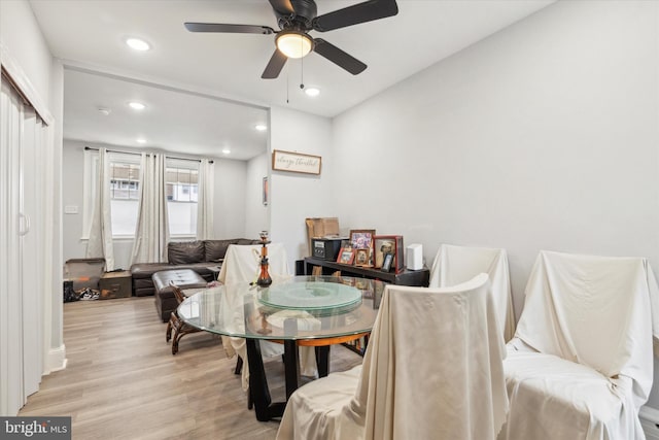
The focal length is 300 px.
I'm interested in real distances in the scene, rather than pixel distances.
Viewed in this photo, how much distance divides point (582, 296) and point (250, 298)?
74.3 inches

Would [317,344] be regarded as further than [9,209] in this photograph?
No

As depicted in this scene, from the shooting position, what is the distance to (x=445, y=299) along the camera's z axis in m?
0.89

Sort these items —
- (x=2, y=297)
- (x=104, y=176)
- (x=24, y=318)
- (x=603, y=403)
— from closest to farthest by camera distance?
1. (x=603, y=403)
2. (x=2, y=297)
3. (x=24, y=318)
4. (x=104, y=176)

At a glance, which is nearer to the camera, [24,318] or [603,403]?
[603,403]

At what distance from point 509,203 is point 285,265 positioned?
1.94m

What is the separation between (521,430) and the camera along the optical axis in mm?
1350

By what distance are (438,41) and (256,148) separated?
4.08 m

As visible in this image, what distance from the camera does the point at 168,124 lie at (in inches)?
173

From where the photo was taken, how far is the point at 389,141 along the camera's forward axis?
10.3 feet

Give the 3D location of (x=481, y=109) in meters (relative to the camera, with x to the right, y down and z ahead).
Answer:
(1.16, -0.84, 2.32)

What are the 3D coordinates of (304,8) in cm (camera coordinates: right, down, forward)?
(-14, -120, 173)

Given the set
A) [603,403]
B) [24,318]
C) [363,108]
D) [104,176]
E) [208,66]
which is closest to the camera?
[603,403]

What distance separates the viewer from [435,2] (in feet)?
6.29

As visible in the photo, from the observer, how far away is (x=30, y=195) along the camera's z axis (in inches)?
82.5

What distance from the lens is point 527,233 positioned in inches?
80.5

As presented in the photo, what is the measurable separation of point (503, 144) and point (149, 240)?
5880 mm

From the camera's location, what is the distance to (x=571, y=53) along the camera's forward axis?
6.06ft

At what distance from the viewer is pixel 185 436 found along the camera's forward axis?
1713mm

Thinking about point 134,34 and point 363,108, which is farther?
point 363,108

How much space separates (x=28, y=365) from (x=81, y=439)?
2.63 feet

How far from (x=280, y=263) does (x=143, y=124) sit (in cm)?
323

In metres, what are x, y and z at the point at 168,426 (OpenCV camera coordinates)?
(-0.96, 1.22, 1.80)
